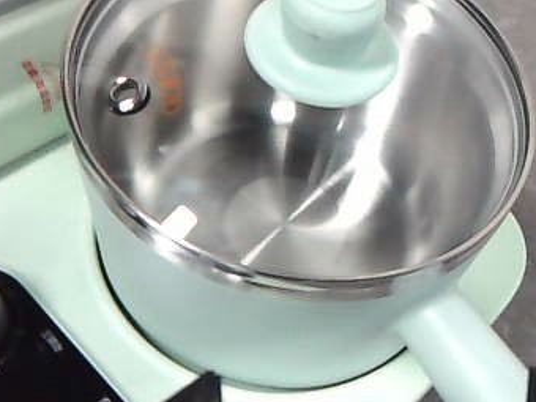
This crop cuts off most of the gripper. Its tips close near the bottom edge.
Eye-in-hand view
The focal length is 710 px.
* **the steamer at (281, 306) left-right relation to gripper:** Left.
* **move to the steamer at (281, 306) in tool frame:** 2.8 cm to the left / 2.7 cm down / 8.2 cm forward.
